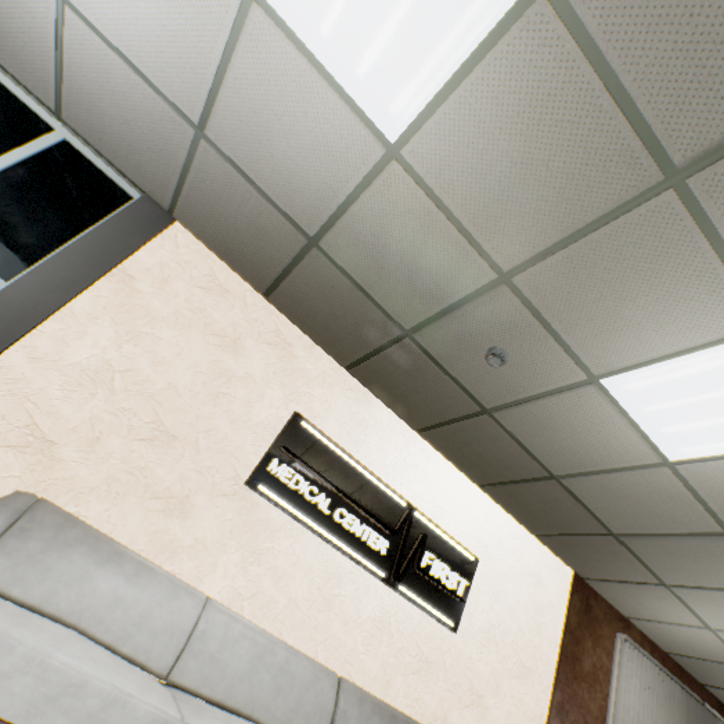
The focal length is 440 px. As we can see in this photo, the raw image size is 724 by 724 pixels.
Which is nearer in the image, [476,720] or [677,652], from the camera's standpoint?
[476,720]

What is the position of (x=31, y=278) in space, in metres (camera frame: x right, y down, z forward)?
(-2.23, -0.56, 3.16)

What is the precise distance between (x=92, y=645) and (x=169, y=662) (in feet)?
1.84

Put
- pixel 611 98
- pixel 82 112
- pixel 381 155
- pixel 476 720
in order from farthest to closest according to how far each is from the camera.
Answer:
pixel 476 720
pixel 82 112
pixel 381 155
pixel 611 98

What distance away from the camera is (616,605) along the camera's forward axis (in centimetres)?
536

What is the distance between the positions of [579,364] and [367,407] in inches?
80.2

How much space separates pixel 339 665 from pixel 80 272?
3.56 metres

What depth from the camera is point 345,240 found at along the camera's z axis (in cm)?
316

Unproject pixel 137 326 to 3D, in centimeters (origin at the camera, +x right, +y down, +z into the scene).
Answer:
(-168, -26, 346)

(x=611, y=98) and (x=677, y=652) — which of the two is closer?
(x=611, y=98)

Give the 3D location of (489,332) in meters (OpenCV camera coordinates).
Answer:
(0.92, -0.21, 3.14)

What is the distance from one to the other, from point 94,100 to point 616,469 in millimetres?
4883

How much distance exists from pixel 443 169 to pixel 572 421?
2.16 m

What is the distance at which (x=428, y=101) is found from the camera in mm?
2258

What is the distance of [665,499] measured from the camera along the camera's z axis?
11.6 feet

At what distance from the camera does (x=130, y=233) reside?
3626mm

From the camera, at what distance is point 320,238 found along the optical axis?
3.28 meters

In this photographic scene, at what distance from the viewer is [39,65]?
3.34 meters

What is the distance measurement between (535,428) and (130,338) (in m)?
3.27

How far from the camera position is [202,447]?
342cm

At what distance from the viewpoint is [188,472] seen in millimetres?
3316

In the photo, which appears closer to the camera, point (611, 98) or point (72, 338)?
point (611, 98)

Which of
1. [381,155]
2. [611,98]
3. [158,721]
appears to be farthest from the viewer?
[381,155]
